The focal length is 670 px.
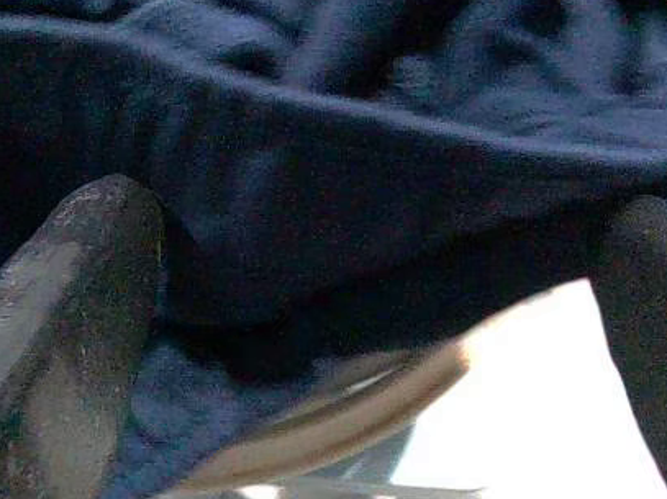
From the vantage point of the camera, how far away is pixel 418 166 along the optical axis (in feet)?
0.290

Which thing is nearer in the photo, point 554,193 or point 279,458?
point 554,193

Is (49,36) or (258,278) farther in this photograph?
(258,278)

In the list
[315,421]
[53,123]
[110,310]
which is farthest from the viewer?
[315,421]

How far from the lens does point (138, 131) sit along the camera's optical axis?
3.73 inches

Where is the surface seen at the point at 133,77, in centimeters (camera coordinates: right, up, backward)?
(-2.8, 2.4, -9.0)

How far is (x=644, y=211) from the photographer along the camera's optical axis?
90 mm

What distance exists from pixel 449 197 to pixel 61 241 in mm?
51

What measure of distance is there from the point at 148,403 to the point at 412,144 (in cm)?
7.1

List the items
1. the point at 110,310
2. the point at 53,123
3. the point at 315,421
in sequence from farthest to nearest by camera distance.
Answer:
the point at 315,421 → the point at 53,123 → the point at 110,310

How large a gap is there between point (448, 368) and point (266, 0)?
0.225 m

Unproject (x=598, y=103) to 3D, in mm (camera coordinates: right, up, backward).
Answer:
(46, 26, -114)

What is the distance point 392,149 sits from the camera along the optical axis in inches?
3.40

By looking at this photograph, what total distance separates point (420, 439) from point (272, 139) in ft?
1.281

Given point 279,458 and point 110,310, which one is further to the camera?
point 279,458

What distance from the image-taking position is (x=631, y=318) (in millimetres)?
91

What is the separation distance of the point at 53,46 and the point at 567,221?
0.079m

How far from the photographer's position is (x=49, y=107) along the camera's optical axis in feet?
0.320

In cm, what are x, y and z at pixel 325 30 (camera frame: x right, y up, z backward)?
(-0.1, 3.5, -10.5)

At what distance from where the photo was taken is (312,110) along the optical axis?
84 millimetres

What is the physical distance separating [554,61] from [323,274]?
5.7 centimetres

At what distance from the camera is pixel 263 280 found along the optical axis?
0.111m

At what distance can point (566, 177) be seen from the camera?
0.300ft
